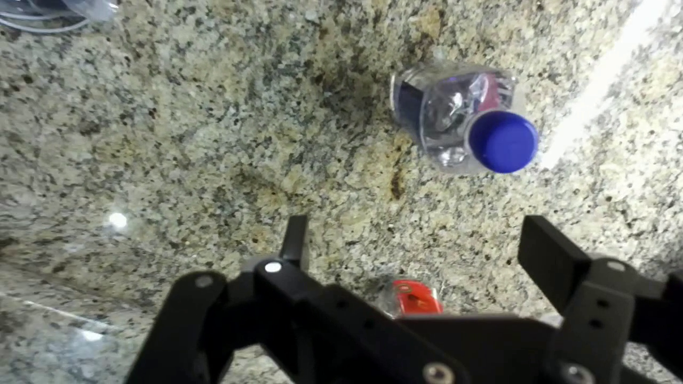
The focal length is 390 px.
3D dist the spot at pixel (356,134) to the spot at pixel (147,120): 0.195 m
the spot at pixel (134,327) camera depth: 0.313 m
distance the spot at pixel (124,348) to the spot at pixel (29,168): 0.204 m
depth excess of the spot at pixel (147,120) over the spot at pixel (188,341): 0.276 m
